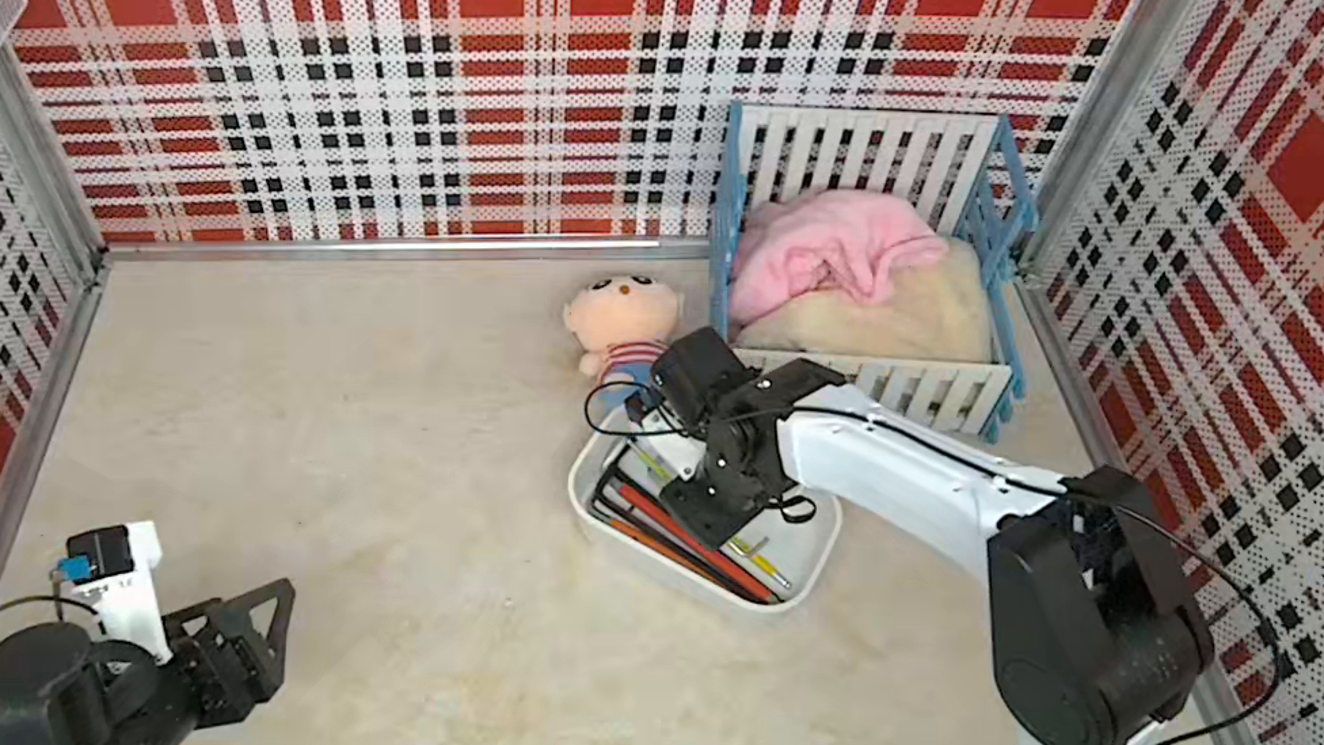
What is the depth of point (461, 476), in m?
1.035
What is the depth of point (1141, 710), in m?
0.497
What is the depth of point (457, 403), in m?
1.096
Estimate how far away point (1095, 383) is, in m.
1.150
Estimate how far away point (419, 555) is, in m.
0.976
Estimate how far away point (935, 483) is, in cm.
56.3
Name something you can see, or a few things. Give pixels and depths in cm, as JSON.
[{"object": "plush doll pink head", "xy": [628, 310], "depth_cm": 106.7}, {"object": "cream fluffy blanket", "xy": [792, 251], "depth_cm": 102.1}, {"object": "pink fleece blanket", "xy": [794, 240], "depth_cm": 100.9}]
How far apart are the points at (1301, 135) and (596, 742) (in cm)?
80.1
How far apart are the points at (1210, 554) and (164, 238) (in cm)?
121.5
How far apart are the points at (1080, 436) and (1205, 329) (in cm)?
16.5
